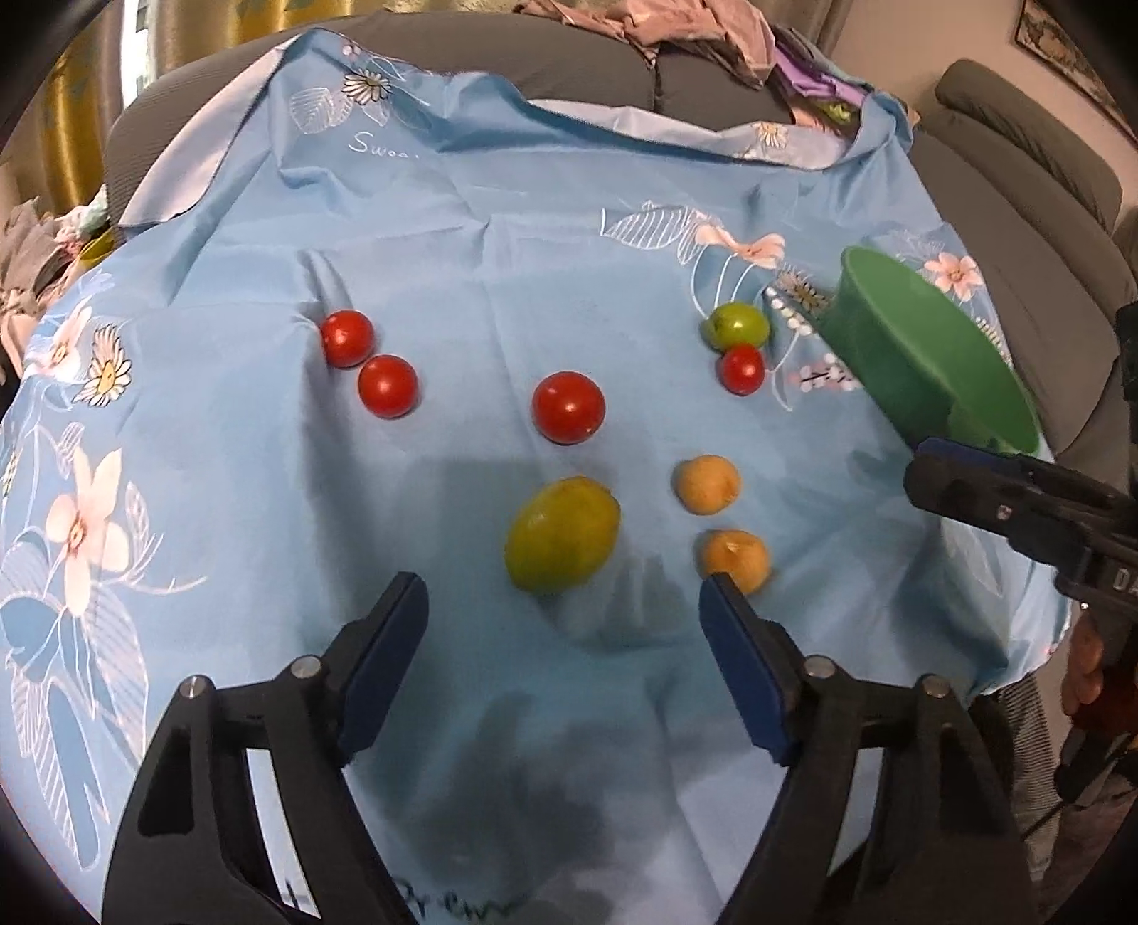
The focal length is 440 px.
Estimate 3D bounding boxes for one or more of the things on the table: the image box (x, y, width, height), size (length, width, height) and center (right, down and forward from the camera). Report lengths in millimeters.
1. green lime: [504, 476, 117, 119]; [41, 30, 30]; [-4, 29, 149] mm
2. small orange fruit: [674, 455, 68, 61]; [26, 21, 22]; [58, 12, 178] mm
3. red cherry tomato: [358, 355, 60, 63]; [26, 21, 21]; [-80, -31, 179] mm
4. red cherry tomato: [532, 371, 73, 74]; [28, 24, 24]; [-1, -20, 186] mm

